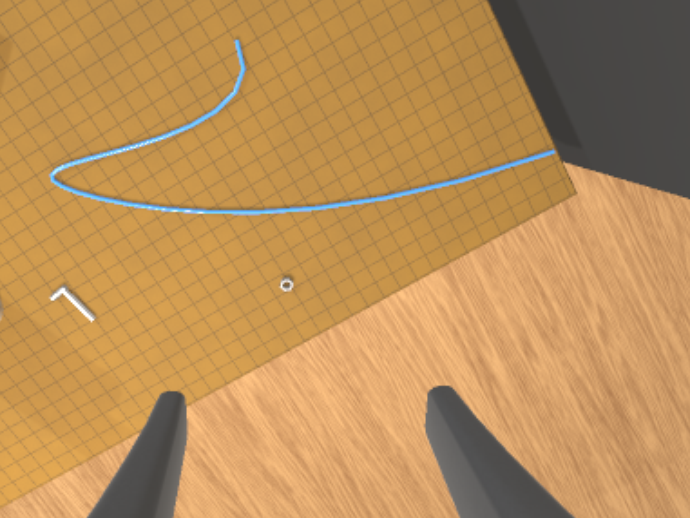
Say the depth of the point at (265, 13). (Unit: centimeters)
35.6 cm
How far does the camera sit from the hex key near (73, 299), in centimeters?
40.3 cm
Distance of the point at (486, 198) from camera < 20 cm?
no
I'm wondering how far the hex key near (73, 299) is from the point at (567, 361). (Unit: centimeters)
140.6 cm
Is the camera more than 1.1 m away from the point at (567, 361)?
yes
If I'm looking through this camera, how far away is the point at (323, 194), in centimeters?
41.2 cm
